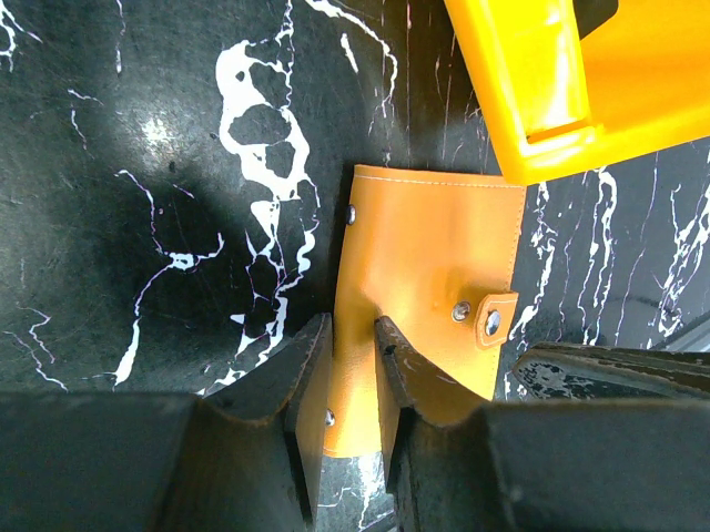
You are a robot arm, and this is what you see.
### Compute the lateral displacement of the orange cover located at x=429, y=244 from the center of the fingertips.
Estimate: 2.7 centimeters to the right.

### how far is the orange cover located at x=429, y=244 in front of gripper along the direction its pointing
About 2.2 centimeters, forward only.

